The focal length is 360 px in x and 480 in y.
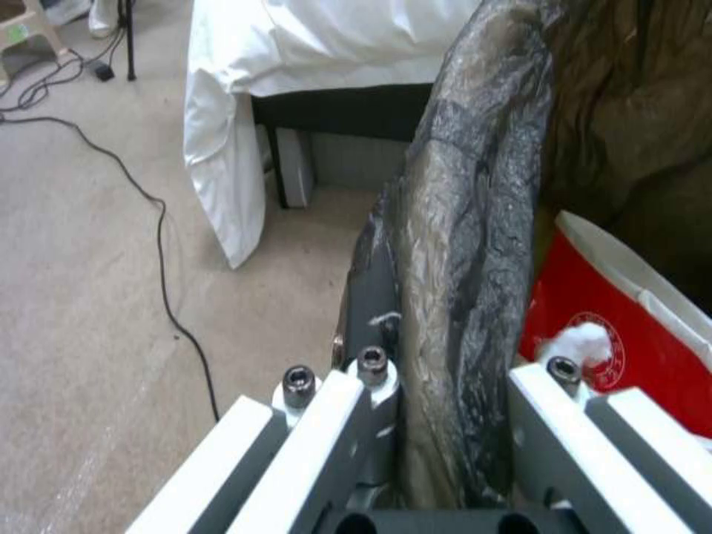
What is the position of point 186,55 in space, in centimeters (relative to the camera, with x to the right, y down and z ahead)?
(-72.6, -68.2, 151.4)

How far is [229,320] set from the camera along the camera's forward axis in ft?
2.270

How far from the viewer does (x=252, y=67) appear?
58.1cm

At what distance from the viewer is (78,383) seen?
627 mm

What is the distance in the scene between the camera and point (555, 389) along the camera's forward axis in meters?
0.088

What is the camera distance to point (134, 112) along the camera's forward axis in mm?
1213

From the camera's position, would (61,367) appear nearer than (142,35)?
Yes

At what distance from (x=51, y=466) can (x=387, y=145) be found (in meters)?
0.744

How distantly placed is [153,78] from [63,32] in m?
0.741

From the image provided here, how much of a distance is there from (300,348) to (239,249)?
225 mm

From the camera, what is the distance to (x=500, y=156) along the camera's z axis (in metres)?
0.125

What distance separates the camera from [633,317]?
200 millimetres

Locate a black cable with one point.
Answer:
(159, 244)

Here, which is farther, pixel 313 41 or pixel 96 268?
pixel 96 268

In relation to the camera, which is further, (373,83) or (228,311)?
(228,311)

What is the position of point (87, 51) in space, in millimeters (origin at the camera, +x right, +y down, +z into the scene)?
(-1174, -711, 1545)

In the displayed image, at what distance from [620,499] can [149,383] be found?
702 millimetres

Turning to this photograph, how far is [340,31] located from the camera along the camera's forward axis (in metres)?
0.566

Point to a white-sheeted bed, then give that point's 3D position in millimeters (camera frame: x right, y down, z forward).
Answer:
(297, 45), at (-100, -277, 592)
